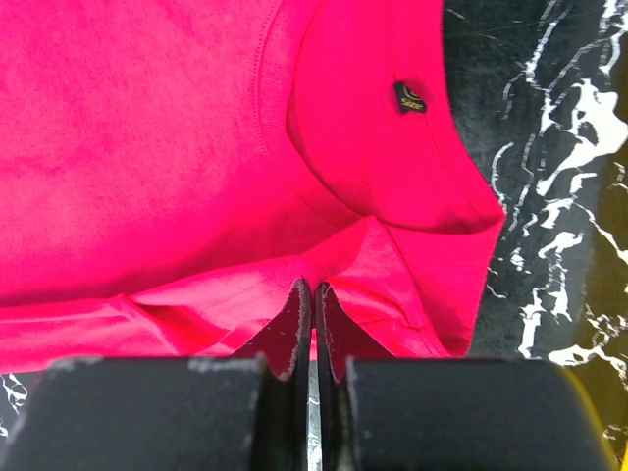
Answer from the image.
| range to the spot at pixel (154,144) | 24.2 centimeters |
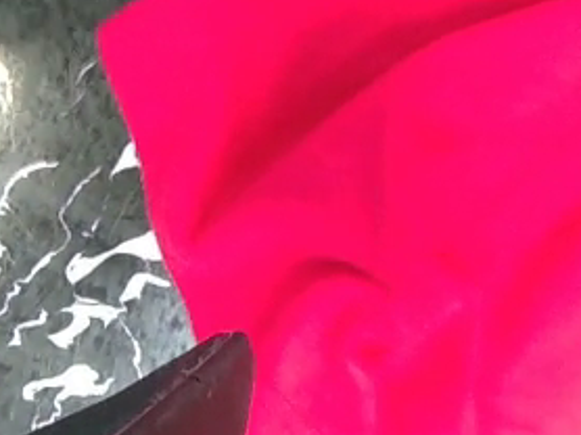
| range to the spot at pixel (182,235) | 23.7 centimeters |
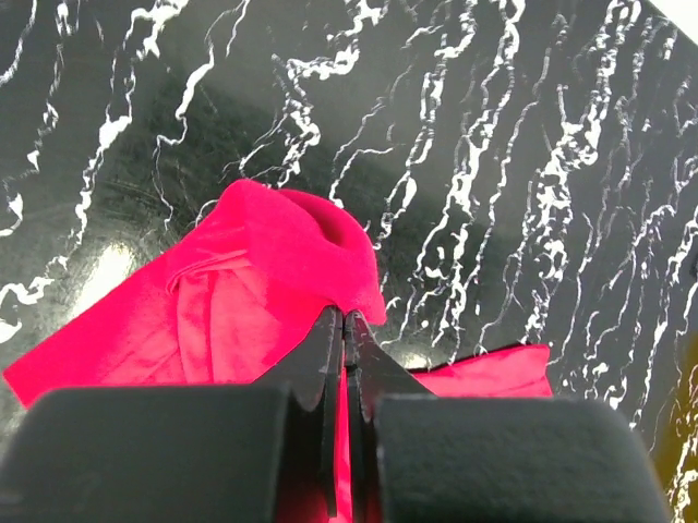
| range to the spot at pixel (243,343) | 31.8 centimeters |
